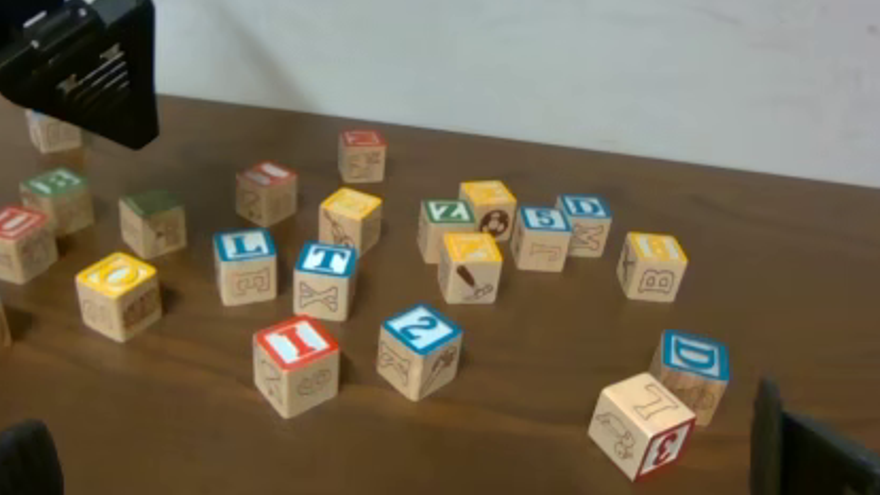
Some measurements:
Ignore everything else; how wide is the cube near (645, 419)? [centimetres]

4.4 cm, roughly.

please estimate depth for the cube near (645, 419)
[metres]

Close to 0.298 m.

